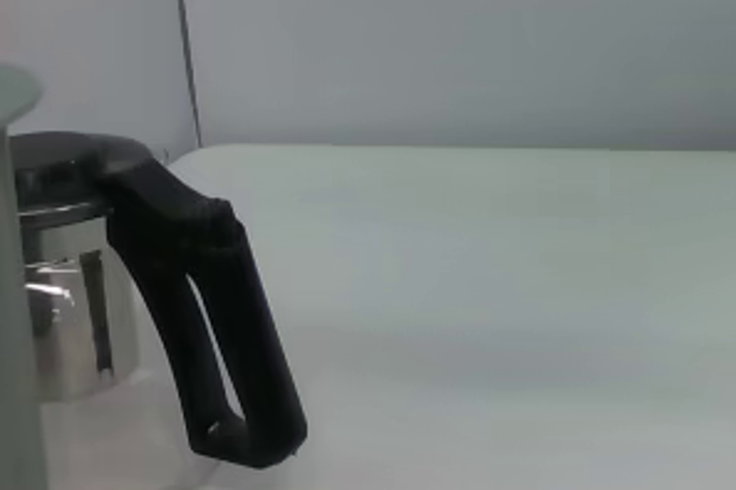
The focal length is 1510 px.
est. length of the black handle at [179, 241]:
11 cm
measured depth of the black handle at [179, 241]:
47 cm
